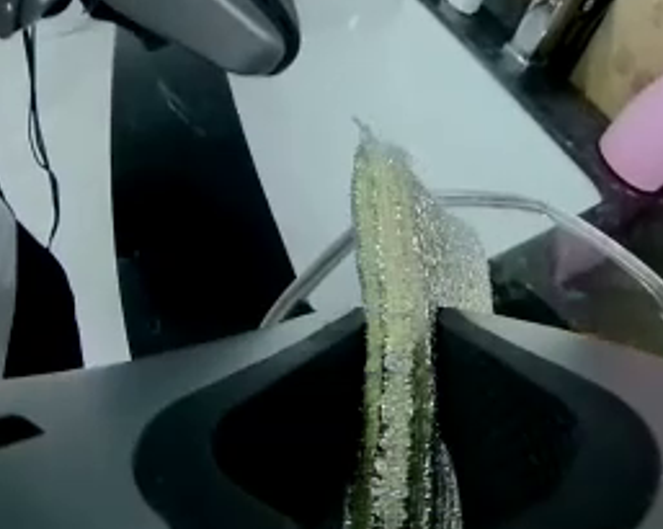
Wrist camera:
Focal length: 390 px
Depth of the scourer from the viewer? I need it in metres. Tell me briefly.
The depth is 0.108 m.

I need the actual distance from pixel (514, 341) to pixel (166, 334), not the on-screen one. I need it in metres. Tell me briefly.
Best guess: 0.167 m.

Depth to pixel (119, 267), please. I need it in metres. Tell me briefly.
Roughly 0.211 m.

